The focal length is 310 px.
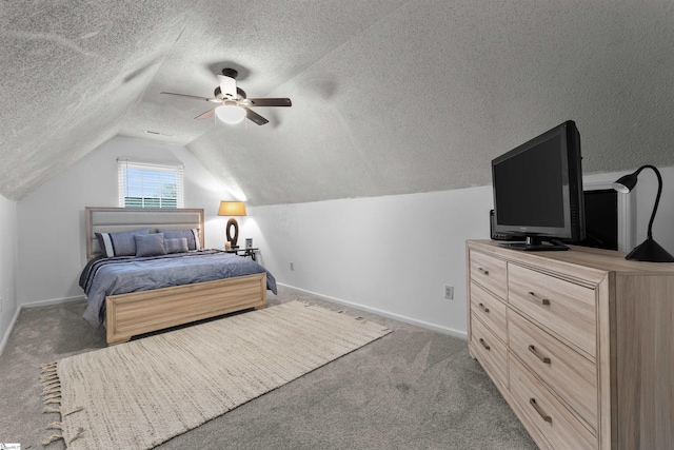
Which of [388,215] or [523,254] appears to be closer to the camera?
[523,254]

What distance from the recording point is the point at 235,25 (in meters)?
2.04

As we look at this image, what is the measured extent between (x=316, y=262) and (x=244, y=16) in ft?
9.97

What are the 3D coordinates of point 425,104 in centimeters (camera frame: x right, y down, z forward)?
(67, -91, 233)

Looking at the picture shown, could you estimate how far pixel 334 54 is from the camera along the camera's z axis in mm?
2342

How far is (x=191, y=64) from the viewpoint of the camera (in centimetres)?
253

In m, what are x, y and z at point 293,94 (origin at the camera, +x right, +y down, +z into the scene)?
(-0.42, -1.26, 2.97)

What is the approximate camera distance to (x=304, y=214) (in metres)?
4.54

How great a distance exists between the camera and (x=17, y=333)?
2941 mm

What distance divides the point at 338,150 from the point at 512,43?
1.84 m

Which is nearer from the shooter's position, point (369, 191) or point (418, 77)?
point (418, 77)

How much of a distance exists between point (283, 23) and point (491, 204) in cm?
210

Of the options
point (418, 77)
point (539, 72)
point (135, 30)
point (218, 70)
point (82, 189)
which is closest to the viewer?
point (135, 30)

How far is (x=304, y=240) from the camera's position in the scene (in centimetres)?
454

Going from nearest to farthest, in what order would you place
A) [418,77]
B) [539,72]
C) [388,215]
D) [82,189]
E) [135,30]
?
[135,30], [539,72], [418,77], [388,215], [82,189]

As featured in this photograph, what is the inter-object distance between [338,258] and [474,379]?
89.0 inches

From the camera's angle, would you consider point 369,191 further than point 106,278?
Yes

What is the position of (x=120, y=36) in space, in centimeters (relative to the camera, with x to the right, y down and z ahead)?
(-96, -83, 136)

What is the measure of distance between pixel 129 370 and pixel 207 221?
353cm

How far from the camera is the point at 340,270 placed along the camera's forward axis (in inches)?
158

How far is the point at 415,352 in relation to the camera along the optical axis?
248 centimetres

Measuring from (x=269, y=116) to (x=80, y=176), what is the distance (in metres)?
2.99

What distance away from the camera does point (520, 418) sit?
1.51 meters
